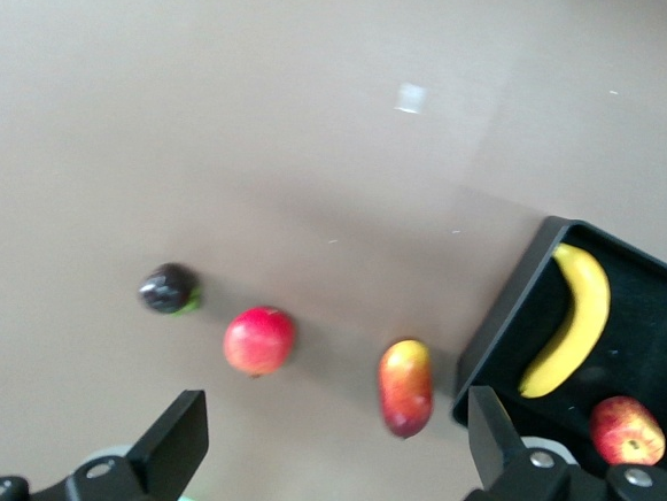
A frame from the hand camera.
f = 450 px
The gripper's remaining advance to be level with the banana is 32 centimetres.
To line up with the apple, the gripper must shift right.
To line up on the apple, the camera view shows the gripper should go down.
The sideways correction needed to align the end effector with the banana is 23 centimetres right.
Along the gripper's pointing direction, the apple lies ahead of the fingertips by 29 centimetres.
